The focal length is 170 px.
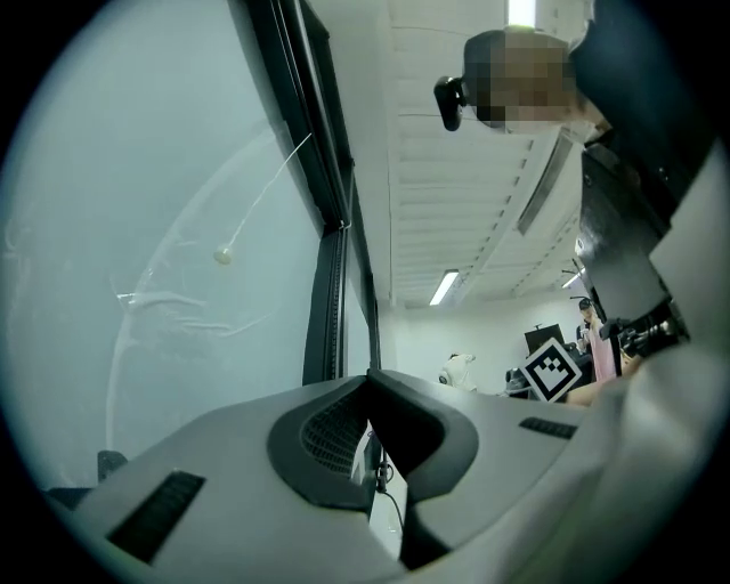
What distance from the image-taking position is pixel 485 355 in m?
3.08

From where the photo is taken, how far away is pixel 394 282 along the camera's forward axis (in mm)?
3050

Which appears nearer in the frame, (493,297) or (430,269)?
(430,269)

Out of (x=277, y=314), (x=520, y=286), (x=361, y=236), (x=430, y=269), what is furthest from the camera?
(x=520, y=286)

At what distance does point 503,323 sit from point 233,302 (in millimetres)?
4687

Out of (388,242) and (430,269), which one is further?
(430,269)

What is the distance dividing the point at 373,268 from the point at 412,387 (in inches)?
101.65

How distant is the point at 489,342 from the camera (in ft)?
10.51

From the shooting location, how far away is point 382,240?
214.8cm

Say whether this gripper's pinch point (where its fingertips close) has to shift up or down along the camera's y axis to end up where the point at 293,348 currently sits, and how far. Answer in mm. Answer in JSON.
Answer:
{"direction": "down", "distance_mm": 84}

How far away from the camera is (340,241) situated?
0.64m

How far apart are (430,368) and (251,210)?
3.58 meters

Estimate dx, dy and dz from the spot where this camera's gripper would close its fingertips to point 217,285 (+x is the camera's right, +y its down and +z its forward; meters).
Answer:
(-0.210, -0.061, 0.081)

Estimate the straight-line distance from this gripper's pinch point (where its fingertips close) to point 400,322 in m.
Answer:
3.63

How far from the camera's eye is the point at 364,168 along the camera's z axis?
51.60 inches

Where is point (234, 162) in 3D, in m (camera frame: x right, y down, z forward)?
(-0.220, -0.214, 0.204)

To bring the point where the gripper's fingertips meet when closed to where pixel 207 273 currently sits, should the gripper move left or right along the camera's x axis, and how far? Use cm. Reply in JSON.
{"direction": "left", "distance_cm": 21.3}

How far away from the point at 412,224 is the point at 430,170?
0.72m

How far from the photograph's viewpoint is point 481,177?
1.52m

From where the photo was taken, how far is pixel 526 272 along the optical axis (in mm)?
3058

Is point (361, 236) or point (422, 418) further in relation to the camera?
point (361, 236)

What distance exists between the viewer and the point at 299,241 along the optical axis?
0.46 m

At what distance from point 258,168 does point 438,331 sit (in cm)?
380.1

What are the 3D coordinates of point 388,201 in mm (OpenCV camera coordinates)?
(224, -929, 1650)

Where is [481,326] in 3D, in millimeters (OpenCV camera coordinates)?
(2581, 802, 3400)

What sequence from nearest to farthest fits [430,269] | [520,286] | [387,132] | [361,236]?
[387,132], [361,236], [430,269], [520,286]

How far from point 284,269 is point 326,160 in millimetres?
374
